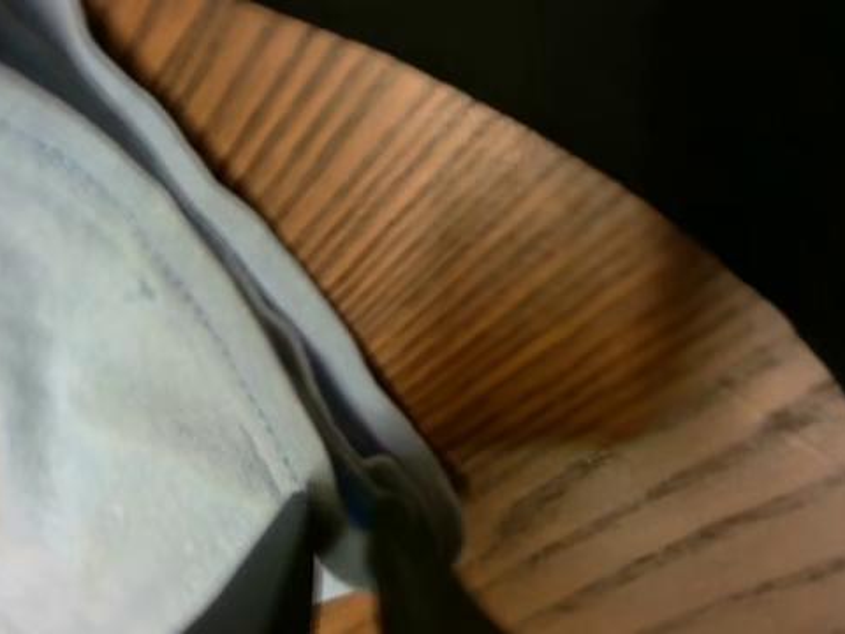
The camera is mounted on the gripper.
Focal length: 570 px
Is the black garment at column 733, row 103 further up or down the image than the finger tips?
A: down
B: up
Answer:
B
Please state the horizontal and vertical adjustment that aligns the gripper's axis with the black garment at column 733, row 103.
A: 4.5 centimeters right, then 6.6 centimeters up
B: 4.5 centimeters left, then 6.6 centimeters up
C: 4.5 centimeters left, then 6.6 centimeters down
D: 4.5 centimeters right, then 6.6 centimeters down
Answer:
A
